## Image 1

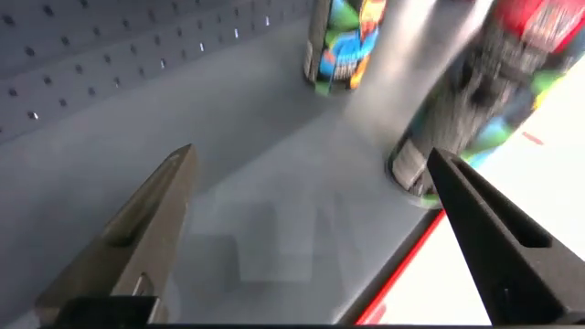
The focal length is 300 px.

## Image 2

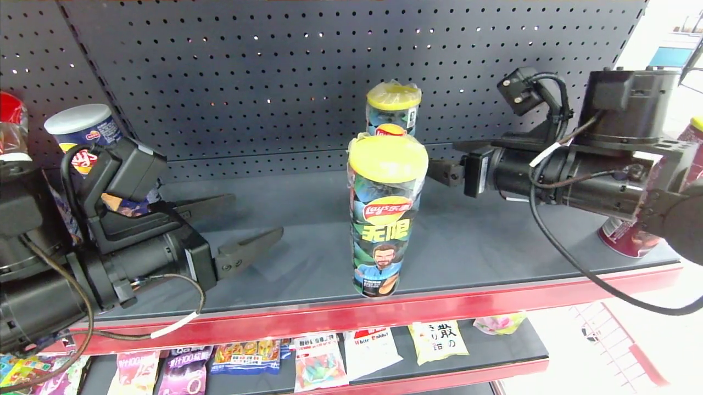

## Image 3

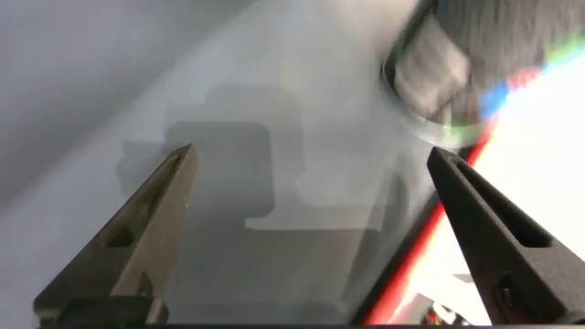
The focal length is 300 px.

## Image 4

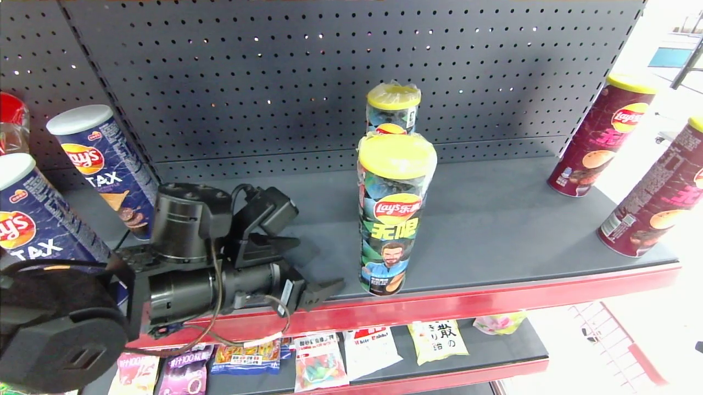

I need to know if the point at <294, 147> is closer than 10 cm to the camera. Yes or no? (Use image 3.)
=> No.
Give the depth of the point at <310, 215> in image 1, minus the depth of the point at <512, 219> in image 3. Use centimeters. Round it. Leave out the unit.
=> 15
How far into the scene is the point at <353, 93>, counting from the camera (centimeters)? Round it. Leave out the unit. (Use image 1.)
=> 34
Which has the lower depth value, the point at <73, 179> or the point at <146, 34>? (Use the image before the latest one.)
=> point at <73, 179>
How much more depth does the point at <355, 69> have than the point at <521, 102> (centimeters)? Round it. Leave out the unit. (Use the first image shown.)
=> 13
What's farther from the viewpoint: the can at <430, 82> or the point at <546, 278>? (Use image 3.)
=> can at <430, 82>
